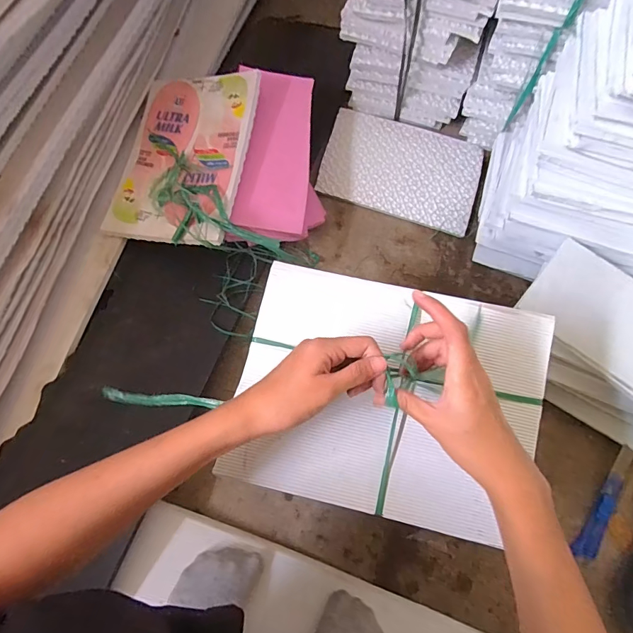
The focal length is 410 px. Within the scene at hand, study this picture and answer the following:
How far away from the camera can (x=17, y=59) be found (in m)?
0.529

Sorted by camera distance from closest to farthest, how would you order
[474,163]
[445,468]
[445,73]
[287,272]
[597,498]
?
[445,468] → [287,272] → [597,498] → [445,73] → [474,163]

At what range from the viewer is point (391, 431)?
0.357 m

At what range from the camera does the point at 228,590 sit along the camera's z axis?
0.475m

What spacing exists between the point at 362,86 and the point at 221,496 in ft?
2.302

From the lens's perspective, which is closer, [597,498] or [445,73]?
[597,498]

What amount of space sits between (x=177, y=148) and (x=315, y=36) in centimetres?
39.7

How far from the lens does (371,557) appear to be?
0.546 meters

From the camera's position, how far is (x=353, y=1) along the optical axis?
0.613 m

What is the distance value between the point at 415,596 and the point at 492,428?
0.388 meters

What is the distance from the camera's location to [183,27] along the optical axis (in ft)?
2.319

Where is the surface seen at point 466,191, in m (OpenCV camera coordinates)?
(0.259, -0.215, 0.704)

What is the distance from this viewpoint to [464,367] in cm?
28.6

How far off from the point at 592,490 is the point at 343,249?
50.8cm

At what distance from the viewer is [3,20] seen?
1.532 feet

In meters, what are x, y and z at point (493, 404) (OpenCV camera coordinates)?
(0.127, 0.063, 0.290)

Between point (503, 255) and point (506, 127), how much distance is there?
0.738 ft

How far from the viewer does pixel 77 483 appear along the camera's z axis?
26.9 centimetres

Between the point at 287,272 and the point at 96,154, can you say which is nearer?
the point at 287,272

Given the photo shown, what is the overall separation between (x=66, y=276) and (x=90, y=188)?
0.135 m

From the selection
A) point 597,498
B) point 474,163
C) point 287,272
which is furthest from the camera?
point 474,163

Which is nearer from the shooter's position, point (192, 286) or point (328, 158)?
point (192, 286)

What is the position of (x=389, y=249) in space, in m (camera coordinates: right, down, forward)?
(0.123, -0.112, 0.684)
